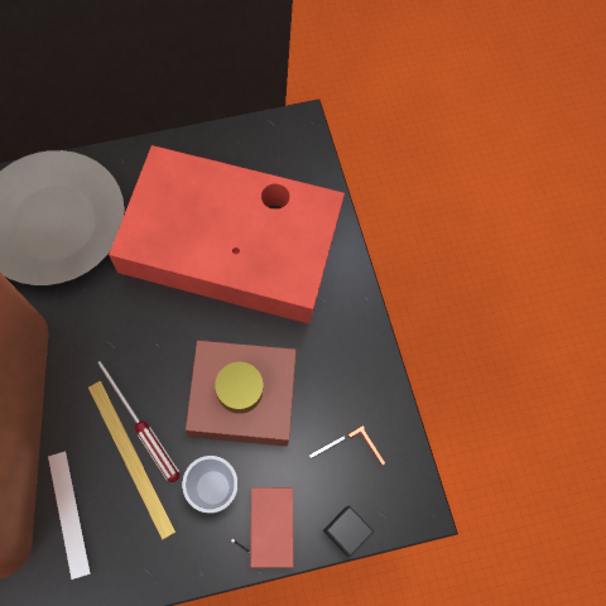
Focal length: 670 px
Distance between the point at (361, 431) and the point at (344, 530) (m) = 0.102
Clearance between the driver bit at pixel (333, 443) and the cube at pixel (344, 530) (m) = 0.055
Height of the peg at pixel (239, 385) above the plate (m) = 0.024
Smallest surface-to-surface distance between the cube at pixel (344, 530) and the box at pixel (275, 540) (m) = 0.029
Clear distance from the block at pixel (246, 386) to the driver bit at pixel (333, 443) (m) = 0.023
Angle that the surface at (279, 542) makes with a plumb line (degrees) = 90
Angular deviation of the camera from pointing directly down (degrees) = 20
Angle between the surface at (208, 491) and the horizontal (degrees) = 0
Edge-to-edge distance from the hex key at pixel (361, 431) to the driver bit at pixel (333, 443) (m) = 0.005
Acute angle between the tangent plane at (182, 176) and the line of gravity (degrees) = 90
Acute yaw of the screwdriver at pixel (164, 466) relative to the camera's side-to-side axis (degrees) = 53
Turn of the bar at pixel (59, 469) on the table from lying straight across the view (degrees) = 72
